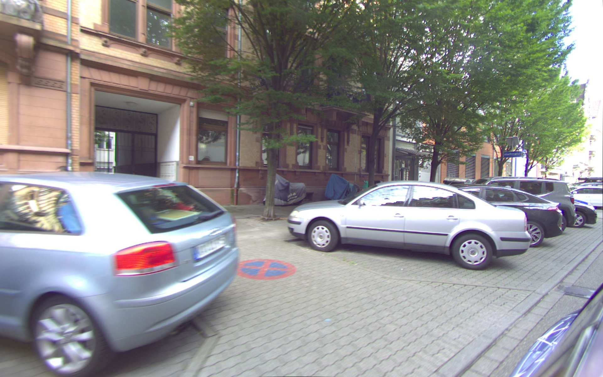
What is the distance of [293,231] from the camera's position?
21.9ft

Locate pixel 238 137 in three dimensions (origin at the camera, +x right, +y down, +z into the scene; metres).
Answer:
(-2.38, -1.84, 12.58)

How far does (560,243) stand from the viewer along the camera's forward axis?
782 cm

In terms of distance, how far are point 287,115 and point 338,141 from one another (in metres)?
8.90

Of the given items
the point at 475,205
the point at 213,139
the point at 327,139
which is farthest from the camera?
the point at 213,139

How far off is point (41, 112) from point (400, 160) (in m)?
18.8

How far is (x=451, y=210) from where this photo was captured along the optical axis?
558 cm

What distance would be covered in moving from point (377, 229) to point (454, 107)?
9.01 metres

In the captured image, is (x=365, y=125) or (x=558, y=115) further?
(x=558, y=115)

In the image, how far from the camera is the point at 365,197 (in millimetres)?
7272

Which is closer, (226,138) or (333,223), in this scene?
(333,223)

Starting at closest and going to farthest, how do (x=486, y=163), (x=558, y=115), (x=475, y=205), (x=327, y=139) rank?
1. (x=475, y=205)
2. (x=327, y=139)
3. (x=558, y=115)
4. (x=486, y=163)

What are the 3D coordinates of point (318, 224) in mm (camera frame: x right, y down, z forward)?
(435, 759, 6285)

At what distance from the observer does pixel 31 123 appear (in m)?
8.46

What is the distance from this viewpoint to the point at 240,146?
41.6 ft

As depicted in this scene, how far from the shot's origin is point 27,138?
843cm

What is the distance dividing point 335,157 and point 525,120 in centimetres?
1382

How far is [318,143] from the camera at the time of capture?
15.4 metres

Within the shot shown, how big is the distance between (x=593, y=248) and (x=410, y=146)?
15.0 meters

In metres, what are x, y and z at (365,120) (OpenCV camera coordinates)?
(3.89, -3.54, 17.73)

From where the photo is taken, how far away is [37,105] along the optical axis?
8.54 m

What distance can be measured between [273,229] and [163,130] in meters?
7.82

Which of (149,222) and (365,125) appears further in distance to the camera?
(365,125)
